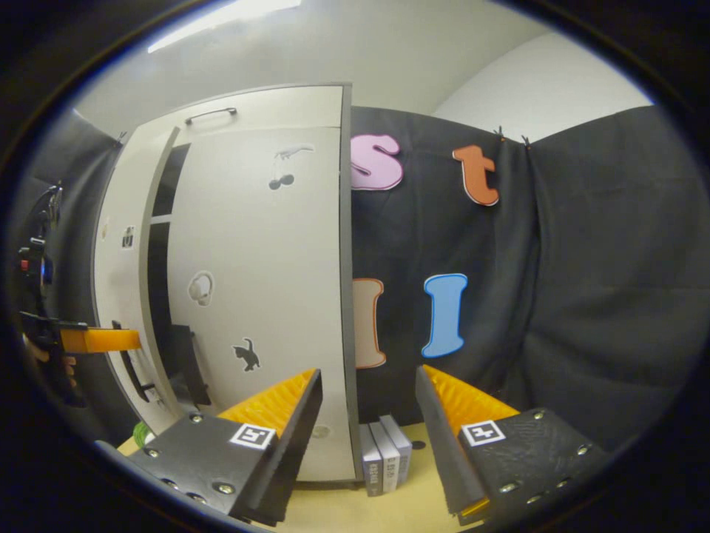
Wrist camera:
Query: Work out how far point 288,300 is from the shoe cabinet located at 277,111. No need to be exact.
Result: The distance is about 371 mm.
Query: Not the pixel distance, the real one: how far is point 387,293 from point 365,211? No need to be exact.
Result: The distance is about 263 mm.
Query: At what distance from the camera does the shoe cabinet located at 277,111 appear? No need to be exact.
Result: I'd say 325 mm.
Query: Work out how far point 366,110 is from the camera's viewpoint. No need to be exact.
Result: Looks like 677 mm.
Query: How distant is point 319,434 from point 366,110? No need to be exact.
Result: Best guess: 1022 mm.
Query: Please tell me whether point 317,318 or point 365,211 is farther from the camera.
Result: It's point 365,211.
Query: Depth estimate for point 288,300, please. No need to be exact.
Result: Looks like 302 mm.
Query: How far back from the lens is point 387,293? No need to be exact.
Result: It's roughly 646 mm from the lens.
